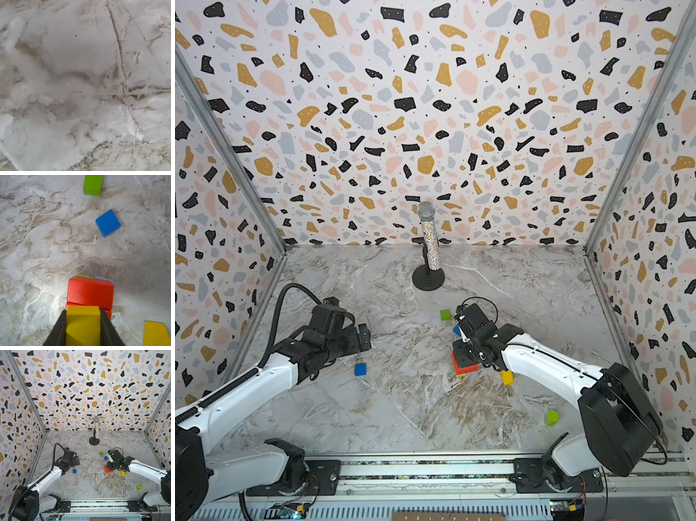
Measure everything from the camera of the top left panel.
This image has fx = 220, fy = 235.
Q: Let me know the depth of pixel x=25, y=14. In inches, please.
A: 8.0 in.
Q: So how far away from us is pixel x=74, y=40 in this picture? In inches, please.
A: 8.0 in.
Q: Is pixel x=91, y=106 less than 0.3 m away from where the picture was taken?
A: Yes.
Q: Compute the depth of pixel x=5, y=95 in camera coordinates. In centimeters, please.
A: 19.4 cm.
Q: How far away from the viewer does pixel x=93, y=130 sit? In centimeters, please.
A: 19.5 cm.
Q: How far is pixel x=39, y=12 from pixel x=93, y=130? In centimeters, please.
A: 11.2 cm.
